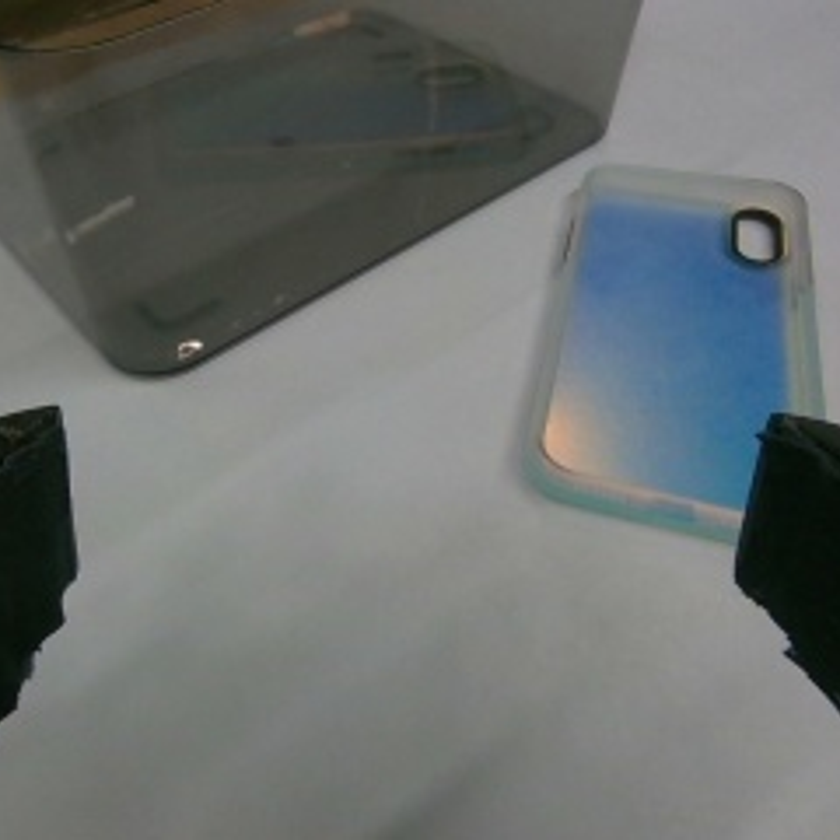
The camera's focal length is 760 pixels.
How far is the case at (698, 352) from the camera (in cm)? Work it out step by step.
True span ≈ 8.0 cm
Edges: (545, 322), (820, 377)
Apparent span = sqrt((820 - 545)^2 + (377 - 322)^2) = 280 px
Distance = focal length * true span / apparent span = 760 * 8.0 / 280 = 21.7 cm
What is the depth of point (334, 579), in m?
0.18
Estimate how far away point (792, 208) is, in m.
0.27
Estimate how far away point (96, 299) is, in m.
0.21
